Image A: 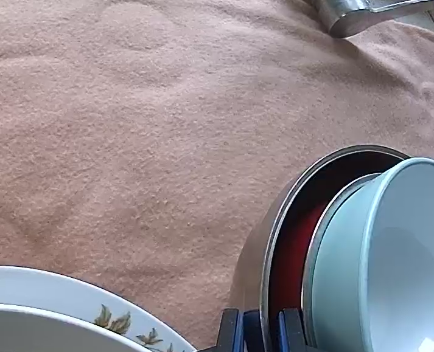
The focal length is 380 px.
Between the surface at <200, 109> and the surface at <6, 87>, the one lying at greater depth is the surface at <200, 109>.
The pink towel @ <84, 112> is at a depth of eighteen centimetres.
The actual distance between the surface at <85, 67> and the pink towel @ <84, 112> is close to three centimetres.
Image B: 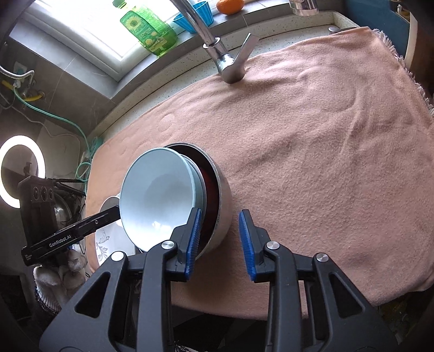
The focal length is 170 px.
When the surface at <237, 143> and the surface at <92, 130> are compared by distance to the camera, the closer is the surface at <237, 143>.
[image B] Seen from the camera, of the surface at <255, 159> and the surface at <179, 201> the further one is the surface at <255, 159>.
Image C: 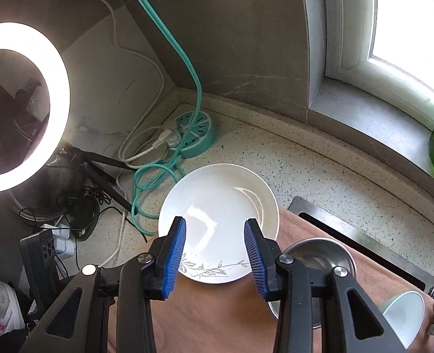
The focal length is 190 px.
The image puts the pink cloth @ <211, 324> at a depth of twenty-two centimetres.
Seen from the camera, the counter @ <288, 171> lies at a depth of thirty-three centimetres.
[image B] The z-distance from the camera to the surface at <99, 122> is fifty-nine centimetres.
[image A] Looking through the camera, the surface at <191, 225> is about eighteen centimetres away.
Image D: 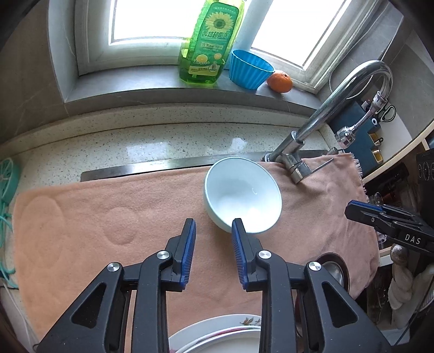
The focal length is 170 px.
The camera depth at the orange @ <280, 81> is thirty-five centimetres.
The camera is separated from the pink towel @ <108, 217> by twenty centimetres.
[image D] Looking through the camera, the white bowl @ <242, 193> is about twenty-five centimetres away.
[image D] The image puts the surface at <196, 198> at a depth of twenty-five centimetres.
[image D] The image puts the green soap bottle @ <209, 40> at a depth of twenty-one centimetres.
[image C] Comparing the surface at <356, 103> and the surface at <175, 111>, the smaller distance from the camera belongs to the surface at <356, 103>.
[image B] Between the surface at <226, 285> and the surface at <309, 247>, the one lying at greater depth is the surface at <226, 285>.
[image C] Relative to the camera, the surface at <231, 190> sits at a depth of thirty centimetres.
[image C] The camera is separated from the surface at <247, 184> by twenty-eight centimetres.
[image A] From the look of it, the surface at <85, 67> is nineteen centimetres from the camera.
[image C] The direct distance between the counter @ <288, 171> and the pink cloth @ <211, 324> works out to twenty-nine centimetres.
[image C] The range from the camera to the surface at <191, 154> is thirty-nine centimetres.
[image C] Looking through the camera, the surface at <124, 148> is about forty centimetres away.
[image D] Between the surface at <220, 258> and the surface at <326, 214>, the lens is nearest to the surface at <220, 258>.
